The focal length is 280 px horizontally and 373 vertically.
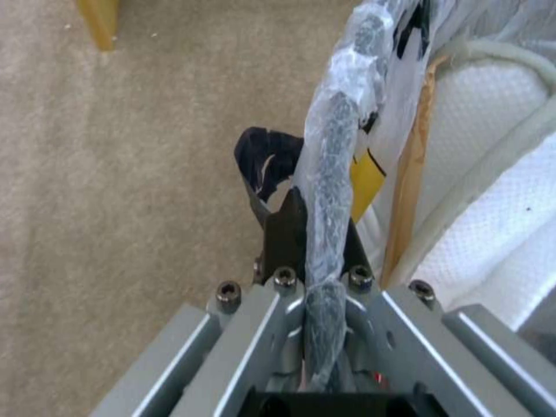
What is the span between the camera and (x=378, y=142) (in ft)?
0.501

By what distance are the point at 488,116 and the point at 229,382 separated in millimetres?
171

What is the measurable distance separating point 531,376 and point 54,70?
666 millimetres

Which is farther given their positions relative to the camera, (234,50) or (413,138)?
(234,50)

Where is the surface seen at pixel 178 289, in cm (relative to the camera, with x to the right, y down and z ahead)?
(-14.2, 8.6, 40.7)

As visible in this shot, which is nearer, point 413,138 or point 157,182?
point 413,138

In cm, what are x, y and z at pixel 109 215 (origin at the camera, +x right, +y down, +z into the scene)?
(-25.5, 0.6, 42.8)

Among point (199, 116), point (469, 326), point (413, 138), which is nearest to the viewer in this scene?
point (469, 326)

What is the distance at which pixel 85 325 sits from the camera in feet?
1.252

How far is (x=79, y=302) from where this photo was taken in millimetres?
389

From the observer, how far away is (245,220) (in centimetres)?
44.5

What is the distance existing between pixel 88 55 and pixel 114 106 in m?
0.105

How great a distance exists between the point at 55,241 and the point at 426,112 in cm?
48.7

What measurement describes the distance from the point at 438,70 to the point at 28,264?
1.701 feet

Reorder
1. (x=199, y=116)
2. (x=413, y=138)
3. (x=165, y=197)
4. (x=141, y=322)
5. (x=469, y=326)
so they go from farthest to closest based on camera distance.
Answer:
1. (x=199, y=116)
2. (x=165, y=197)
3. (x=141, y=322)
4. (x=413, y=138)
5. (x=469, y=326)

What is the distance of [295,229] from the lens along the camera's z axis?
11.7 cm

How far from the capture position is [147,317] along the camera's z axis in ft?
1.285

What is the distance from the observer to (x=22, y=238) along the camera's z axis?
0.408m

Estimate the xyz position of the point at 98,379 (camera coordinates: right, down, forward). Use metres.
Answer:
(-0.232, 0.165, 0.365)

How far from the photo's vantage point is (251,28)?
56.3cm

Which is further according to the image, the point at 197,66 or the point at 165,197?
the point at 197,66

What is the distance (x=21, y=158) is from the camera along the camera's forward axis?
444 millimetres
